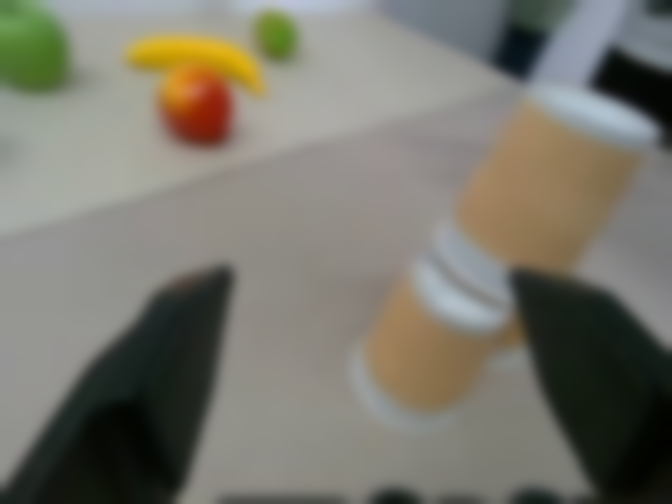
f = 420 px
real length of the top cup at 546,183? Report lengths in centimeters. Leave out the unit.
9.3

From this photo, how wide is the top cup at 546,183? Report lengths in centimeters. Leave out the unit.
5.7

